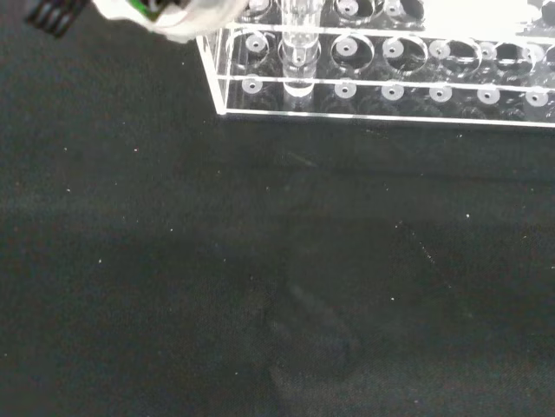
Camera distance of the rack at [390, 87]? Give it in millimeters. about 271 millimeters
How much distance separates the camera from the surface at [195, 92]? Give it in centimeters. about 27 centimeters
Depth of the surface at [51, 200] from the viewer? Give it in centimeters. about 26 centimeters
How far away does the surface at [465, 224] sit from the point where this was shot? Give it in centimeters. about 25 centimeters
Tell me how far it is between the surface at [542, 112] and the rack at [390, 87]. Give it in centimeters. about 8 centimeters
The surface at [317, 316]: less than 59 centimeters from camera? yes
